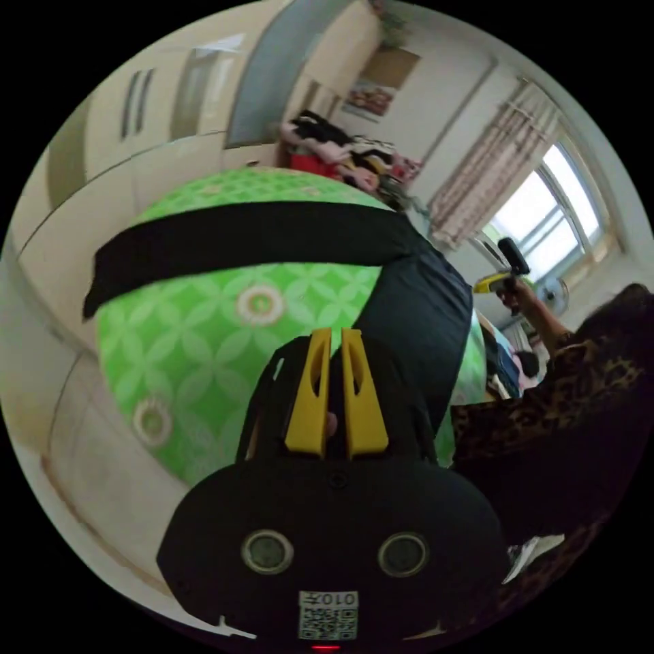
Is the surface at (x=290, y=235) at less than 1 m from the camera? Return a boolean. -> true
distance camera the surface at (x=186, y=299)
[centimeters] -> 24.7 cm
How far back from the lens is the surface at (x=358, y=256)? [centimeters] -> 43.8 cm
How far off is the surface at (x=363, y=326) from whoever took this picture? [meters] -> 0.344 m
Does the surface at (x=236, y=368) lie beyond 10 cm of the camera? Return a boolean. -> true
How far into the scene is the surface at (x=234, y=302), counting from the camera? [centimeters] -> 27.7 cm
